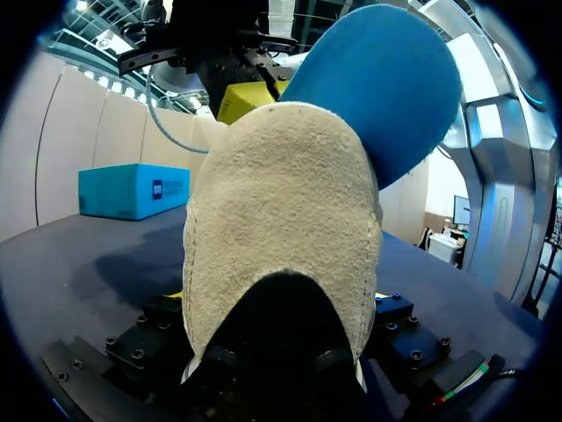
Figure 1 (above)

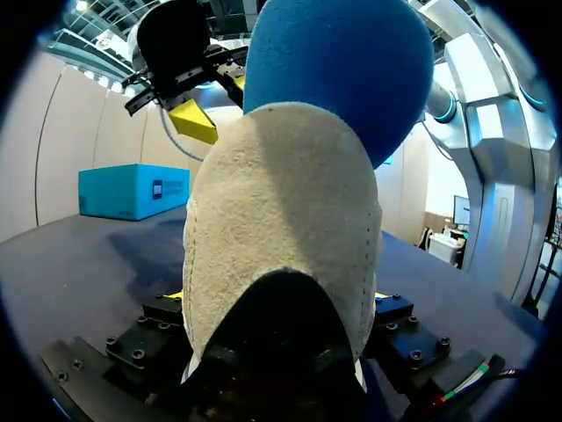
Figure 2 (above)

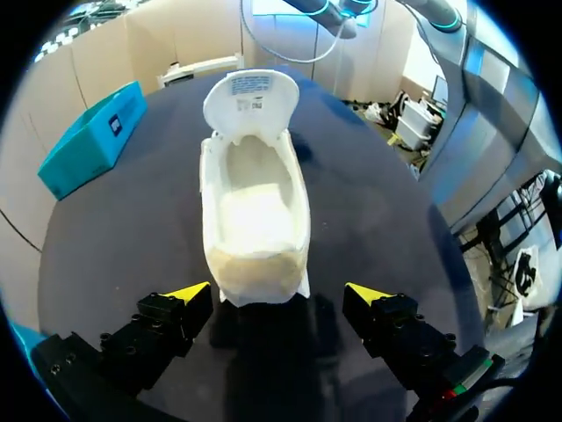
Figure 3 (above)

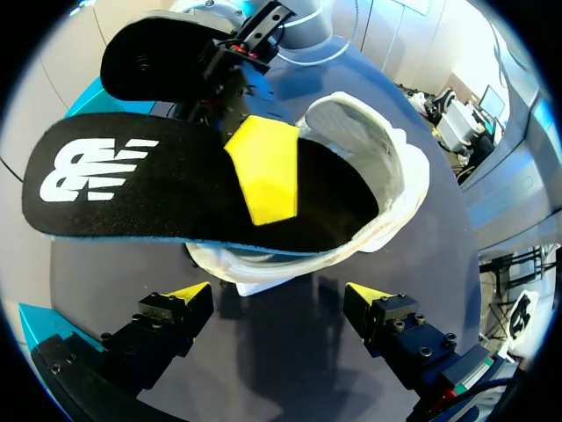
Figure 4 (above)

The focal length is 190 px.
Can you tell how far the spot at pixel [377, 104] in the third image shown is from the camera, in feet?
~6.5 feet.
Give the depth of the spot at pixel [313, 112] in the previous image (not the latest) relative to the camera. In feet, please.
~1.3 feet.
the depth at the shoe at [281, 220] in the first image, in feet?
~0.2 feet.
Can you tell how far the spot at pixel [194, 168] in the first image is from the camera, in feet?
~8.1 feet.
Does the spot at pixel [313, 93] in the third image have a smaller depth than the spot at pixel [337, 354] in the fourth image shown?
No.
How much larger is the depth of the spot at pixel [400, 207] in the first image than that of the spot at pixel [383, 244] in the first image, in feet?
~6.2 feet.
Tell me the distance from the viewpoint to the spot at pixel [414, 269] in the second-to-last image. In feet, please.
~0.7 feet.
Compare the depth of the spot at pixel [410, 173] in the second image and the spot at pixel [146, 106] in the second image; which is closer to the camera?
The spot at pixel [146, 106] in the second image.
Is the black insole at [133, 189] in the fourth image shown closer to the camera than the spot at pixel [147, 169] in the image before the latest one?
Yes.
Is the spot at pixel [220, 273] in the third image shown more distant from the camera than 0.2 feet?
Yes.
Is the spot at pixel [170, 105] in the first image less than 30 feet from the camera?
Yes.
